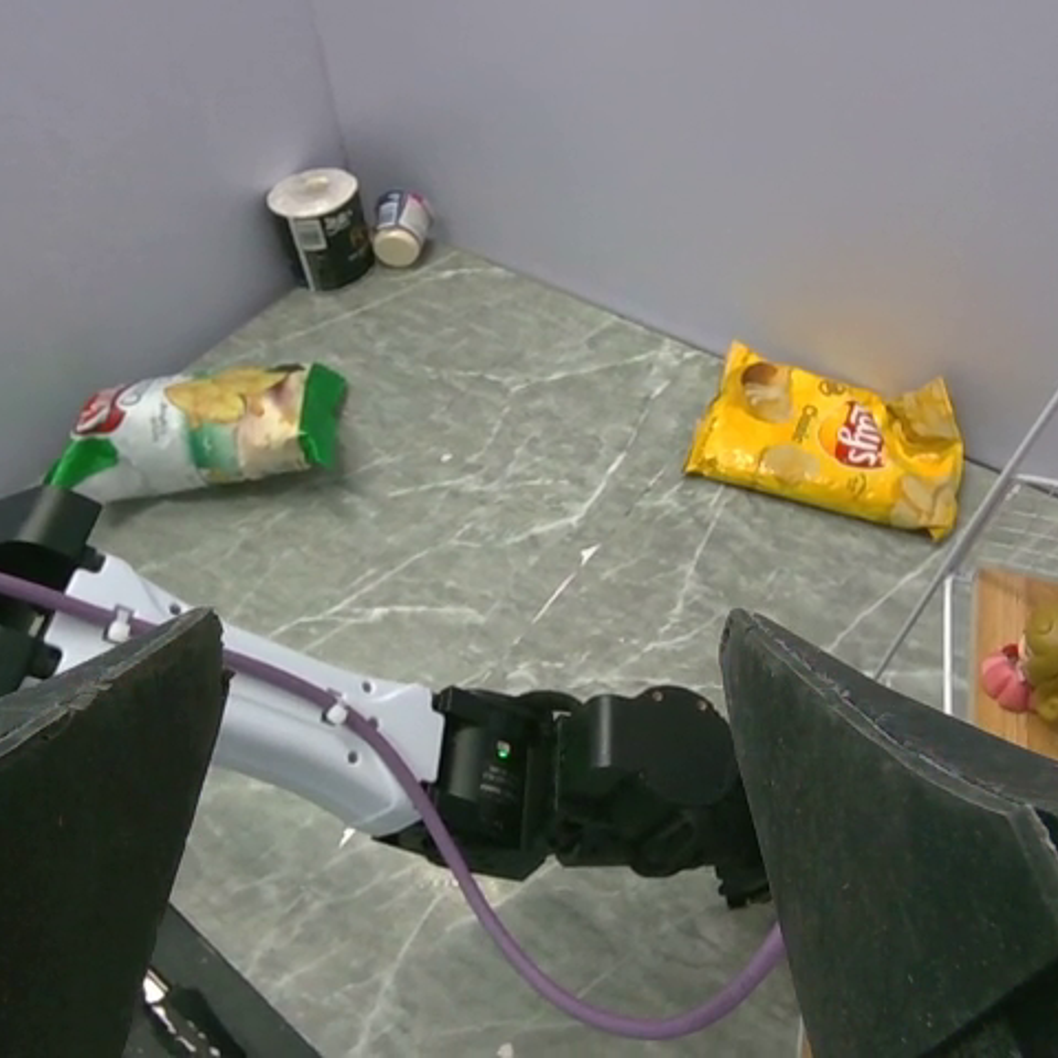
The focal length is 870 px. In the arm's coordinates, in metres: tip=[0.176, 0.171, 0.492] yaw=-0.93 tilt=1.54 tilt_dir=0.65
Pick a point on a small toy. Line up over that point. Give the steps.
Small toy: pixel (1054, 655)
Going straight down, the gripper lands at: (556, 1040)
Error right in the picture ≈ 0.217 m
Error up in the picture ≈ 0.102 m
Picture right, in the arm's axes = (cos(yaw), sin(yaw)) = (cos(-0.93), sin(-0.93)) = (0.598, -0.802)
Picture up, in the arm's axes = (-sin(yaw), cos(yaw)) = (0.802, 0.598)
Move = error right * picture right + error up * picture up = 0.217 * (0.598, -0.802) + 0.102 * (0.802, 0.598) = (0.212, -0.113) m
Target = tip + move = (0.176, 0.171) + (0.212, -0.113) = (0.388, 0.058) m
Distance to move = sqrt(0.212^2 + (-0.113)^2) = 0.240 m
Already lined up (within 0.02 m)? 0.240 >= 0.02, so no
